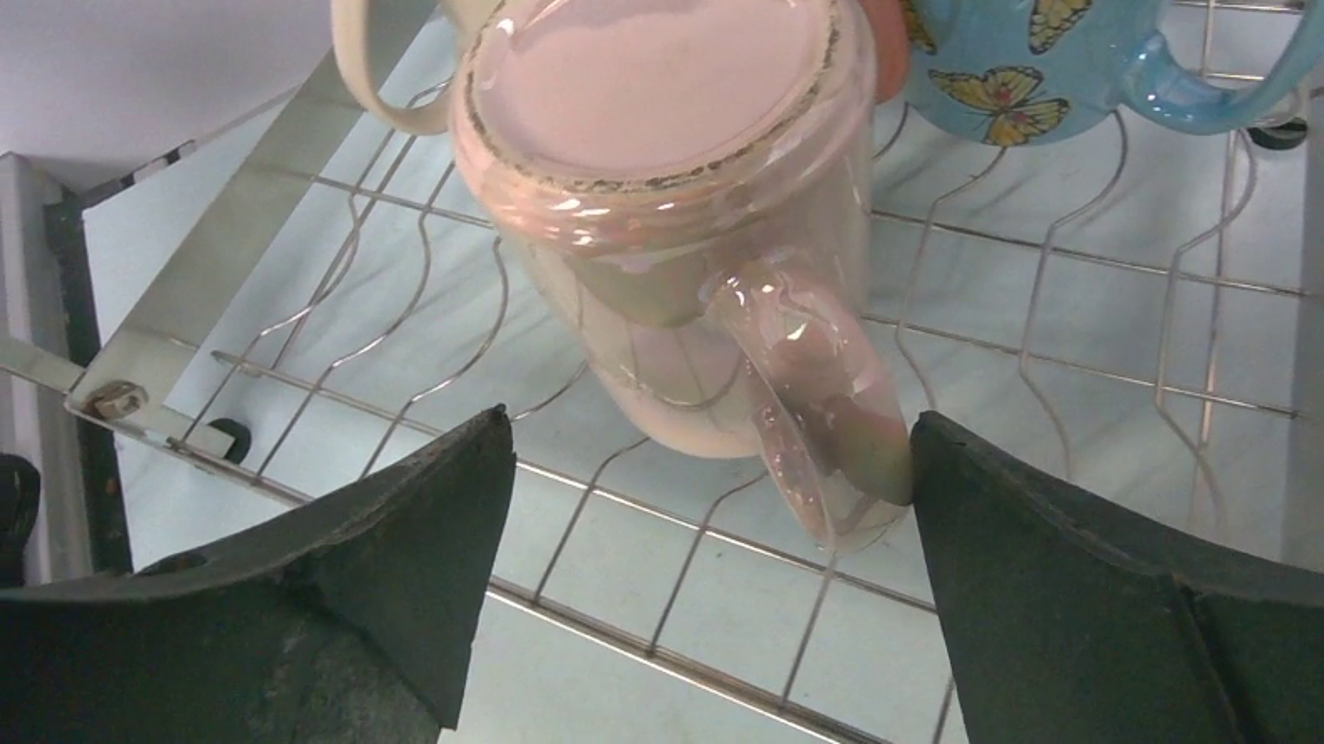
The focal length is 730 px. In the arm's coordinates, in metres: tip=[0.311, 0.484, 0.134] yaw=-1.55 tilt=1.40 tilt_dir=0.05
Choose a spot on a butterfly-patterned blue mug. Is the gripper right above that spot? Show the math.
Butterfly-patterned blue mug: at (1073, 24)
Spot straight below the gripper: (774, 551)
Gap right in the image: about 0.101 m
Gap up in the image: about 0.118 m
Image right, in the arm's axes = (cos(yaw), sin(yaw)) = (cos(-1.55), sin(-1.55)) = (0.021, -1.000)
Image up, in the arm's axes = (-sin(yaw), cos(yaw)) = (1.000, 0.021)
Move = gap right * image right + gap up * image up = 0.101 * (0.021, -1.000) + 0.118 * (1.000, 0.021) = (0.120, -0.099) m
Goal = tip + move = (0.311, 0.484) + (0.120, -0.099) = (0.431, 0.385) m
Length of the move = sqrt(0.120^2 + (-0.099)^2) = 0.156 m
Lined up (within 0.02 m)? 0.156 >= 0.02, so no
